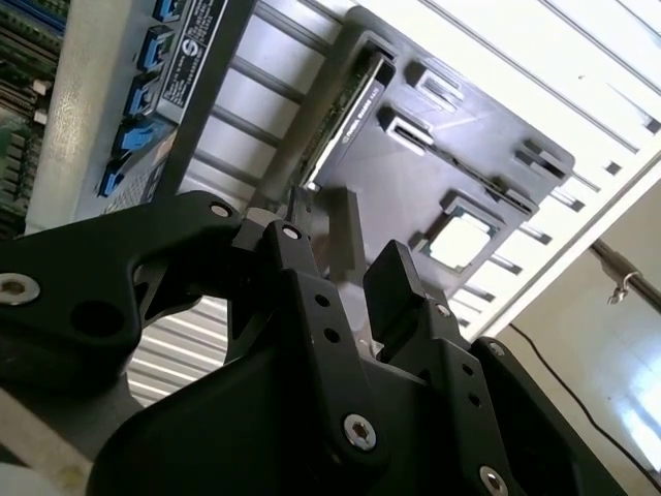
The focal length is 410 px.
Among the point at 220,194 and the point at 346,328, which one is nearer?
the point at 346,328

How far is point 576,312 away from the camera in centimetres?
165.5

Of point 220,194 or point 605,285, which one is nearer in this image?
point 220,194

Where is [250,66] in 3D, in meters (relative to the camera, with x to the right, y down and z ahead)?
(-0.058, -0.131, 0.296)

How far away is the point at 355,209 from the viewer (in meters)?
0.31

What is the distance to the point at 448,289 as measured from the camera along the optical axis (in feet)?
1.31

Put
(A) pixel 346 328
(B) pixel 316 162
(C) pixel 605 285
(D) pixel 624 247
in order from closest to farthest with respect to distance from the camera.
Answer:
(A) pixel 346 328
(B) pixel 316 162
(D) pixel 624 247
(C) pixel 605 285

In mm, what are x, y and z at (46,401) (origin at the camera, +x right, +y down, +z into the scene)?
(-41, 22, 59)

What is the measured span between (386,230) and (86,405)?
316 mm

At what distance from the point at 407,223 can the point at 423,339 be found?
0.26 meters

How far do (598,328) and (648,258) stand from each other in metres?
0.36

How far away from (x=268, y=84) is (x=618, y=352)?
2085mm

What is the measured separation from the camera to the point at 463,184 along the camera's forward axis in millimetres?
340

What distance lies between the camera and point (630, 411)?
2014mm

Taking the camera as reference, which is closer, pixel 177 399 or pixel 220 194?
pixel 177 399

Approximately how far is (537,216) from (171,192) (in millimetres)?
316

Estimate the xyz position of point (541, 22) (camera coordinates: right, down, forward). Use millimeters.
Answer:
(150, -159, 285)

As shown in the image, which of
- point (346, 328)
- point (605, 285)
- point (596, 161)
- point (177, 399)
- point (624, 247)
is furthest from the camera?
point (605, 285)

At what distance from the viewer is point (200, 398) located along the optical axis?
0.208ft

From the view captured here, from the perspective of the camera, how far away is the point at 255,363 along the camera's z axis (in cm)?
7.5

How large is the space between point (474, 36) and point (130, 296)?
303mm

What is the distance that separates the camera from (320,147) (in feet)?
0.84

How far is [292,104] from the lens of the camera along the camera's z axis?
0.31m
